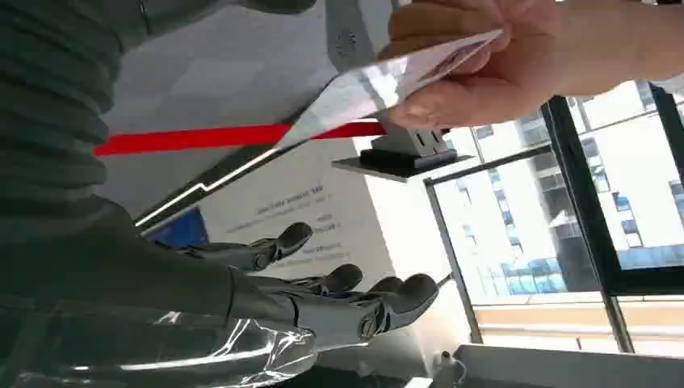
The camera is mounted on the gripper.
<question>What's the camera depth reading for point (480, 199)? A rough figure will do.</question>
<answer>around 3.6 metres</answer>
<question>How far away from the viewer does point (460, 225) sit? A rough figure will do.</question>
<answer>around 3.8 metres</answer>
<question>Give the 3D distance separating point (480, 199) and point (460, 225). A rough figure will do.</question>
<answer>around 0.4 metres</answer>
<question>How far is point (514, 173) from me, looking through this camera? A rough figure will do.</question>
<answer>around 3.4 metres</answer>
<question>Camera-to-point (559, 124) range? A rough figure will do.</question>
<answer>around 2.8 metres</answer>
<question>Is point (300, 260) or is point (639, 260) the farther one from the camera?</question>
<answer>point (300, 260)</answer>
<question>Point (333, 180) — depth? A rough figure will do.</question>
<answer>around 3.3 metres</answer>
